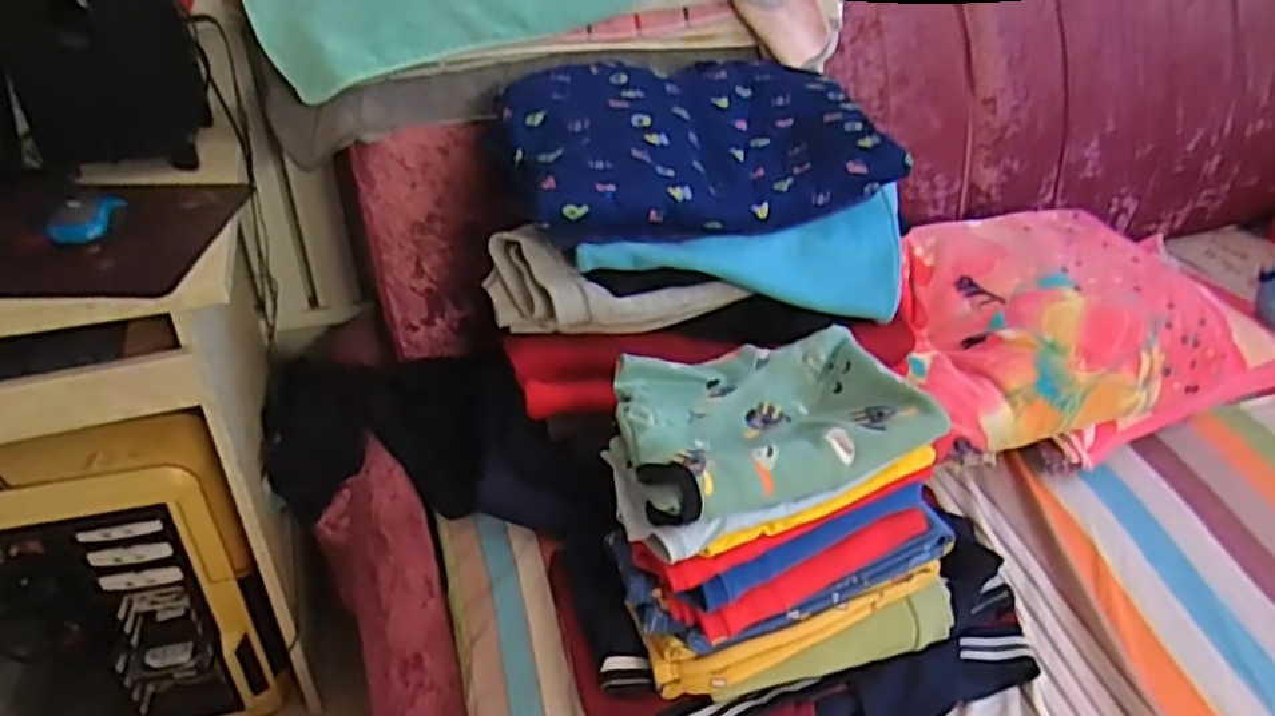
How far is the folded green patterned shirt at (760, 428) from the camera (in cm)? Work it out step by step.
Edges: (629, 464), (938, 405)
True size: about 29.1 cm
Size in pixels = sqrt((938 - 629)^2 + (464 - 405)^2) = 315 px
Focal length: about 880 px
Distance from the camera = focal length * true size / size in pixels = 880 * 29.1 / 315 = 81.3 cm
